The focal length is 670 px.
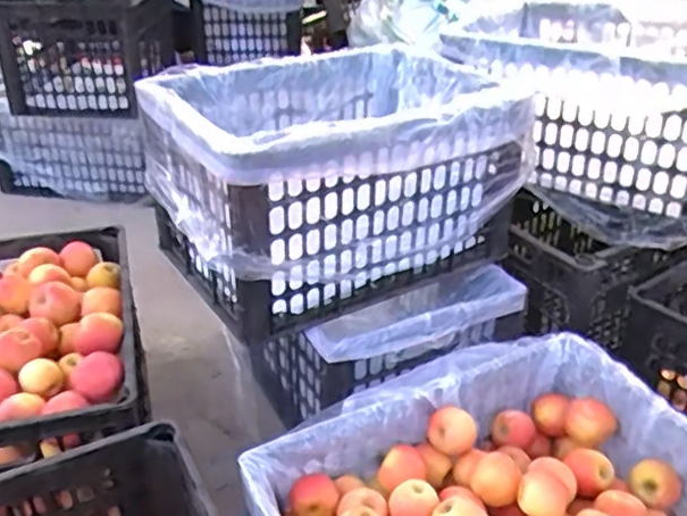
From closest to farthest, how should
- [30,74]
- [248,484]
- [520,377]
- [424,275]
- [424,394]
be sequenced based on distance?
1. [248,484]
2. [424,394]
3. [520,377]
4. [424,275]
5. [30,74]

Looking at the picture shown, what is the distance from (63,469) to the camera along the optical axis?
28.65 inches

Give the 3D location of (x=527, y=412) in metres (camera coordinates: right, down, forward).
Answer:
(0.253, 0.212, 0.924)

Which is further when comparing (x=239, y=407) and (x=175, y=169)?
(x=239, y=407)

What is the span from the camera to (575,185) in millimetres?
1155

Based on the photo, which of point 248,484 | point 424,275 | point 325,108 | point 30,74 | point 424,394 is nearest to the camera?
point 248,484

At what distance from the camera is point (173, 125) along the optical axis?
853 millimetres

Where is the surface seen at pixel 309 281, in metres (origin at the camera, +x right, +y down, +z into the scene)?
(-0.045, 0.031, 0.895)

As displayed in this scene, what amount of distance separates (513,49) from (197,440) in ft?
2.679

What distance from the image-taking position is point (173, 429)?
77.1cm

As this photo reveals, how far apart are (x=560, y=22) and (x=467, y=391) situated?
844 millimetres

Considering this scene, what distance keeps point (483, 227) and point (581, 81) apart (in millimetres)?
275

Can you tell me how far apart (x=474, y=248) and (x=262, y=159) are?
452mm

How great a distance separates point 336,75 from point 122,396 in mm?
639

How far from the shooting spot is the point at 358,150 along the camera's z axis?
0.840 metres

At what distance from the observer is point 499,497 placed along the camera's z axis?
0.758 metres

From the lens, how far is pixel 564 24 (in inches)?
52.53

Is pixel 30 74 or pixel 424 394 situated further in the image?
pixel 30 74

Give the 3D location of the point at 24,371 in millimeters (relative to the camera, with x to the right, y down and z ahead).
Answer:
(-417, 148, 878)

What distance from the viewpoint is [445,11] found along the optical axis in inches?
71.35

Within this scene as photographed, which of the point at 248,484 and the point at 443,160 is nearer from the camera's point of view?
the point at 248,484

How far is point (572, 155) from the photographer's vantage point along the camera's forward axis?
113.1 cm

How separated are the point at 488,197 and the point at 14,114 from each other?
1315 mm
